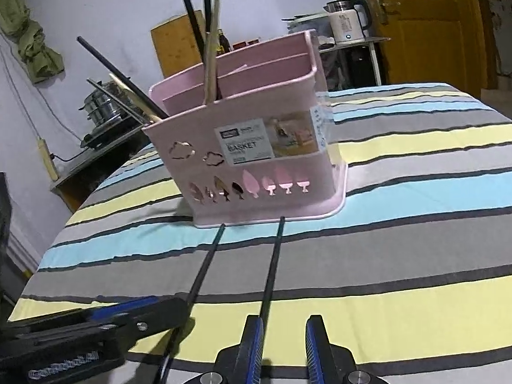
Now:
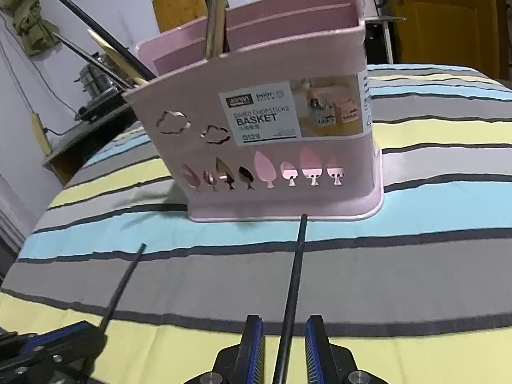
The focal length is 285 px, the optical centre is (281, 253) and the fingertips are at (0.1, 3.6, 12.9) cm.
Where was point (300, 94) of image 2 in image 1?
[270, 126]
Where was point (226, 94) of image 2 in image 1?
[220, 129]
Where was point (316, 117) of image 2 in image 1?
[283, 142]
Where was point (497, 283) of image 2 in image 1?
[433, 254]
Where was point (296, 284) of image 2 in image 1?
[274, 265]
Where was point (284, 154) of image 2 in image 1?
[264, 171]
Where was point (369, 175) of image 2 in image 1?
[330, 183]
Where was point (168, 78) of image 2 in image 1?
[177, 117]
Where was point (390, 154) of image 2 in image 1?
[355, 167]
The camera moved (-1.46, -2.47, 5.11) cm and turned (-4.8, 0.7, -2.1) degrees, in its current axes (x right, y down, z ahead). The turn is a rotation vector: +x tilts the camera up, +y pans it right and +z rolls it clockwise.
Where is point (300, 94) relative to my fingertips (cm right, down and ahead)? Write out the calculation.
Same point in image 1: (270, 126)
Lens distortion: too large to triangulate
Depth ≈ 11.9 cm
Right of the camera ≈ 0.9 cm
Down from the camera ≈ -7.5 cm
Offset = (right, down, depth) - fingertips = (0.9, -7.5, 11.9) - (0.1, 3.6, 12.9) = (0.8, -11.1, -1.0) cm
Between the fingers? no
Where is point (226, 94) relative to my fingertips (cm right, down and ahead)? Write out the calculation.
Same point in image 1: (220, 129)
Lens distortion: too large to triangulate
Depth ≈ 12.7 cm
Right of the camera ≈ -2.8 cm
Down from the camera ≈ -8.1 cm
Offset = (right, down, depth) - fingertips = (-2.8, -8.1, 12.7) - (0.1, 3.6, 12.9) = (-2.9, -11.7, -0.2) cm
Between the fingers? no
